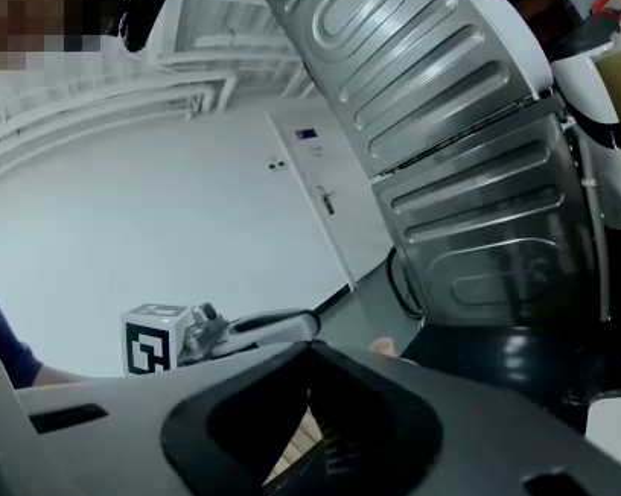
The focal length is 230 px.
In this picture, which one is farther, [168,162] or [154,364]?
[168,162]

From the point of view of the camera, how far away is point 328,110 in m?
2.657

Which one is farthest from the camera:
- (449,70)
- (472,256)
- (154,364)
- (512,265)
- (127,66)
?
(127,66)

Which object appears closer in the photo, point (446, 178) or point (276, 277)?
point (446, 178)

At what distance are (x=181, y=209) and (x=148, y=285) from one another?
2.082ft

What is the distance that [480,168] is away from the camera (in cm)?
41.9

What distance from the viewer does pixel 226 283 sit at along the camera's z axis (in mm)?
1782

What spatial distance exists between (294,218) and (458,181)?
1.790 metres

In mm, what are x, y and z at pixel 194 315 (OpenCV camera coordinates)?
(-128, 76, 236)

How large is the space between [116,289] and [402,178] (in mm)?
1877

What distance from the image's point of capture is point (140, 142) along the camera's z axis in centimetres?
152.1

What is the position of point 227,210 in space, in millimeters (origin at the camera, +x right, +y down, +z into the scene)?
(-702, -308, 1854)

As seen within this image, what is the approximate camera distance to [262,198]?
204.0cm

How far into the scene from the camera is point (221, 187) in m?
1.850

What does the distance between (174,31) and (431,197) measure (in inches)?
71.00

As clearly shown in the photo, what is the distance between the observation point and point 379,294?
85.93 inches

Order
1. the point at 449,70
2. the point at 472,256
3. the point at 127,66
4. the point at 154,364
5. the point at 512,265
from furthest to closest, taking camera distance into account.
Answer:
1. the point at 127,66
2. the point at 472,256
3. the point at 512,265
4. the point at 449,70
5. the point at 154,364

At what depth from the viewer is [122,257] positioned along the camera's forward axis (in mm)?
1400

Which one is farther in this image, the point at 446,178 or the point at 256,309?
the point at 256,309

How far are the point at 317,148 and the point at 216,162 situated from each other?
3.805 ft

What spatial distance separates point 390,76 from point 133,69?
204.2 centimetres

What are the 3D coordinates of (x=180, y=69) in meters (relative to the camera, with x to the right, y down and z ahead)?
(-1.023, -1.368, 1.333)

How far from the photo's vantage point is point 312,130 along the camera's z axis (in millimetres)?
2469
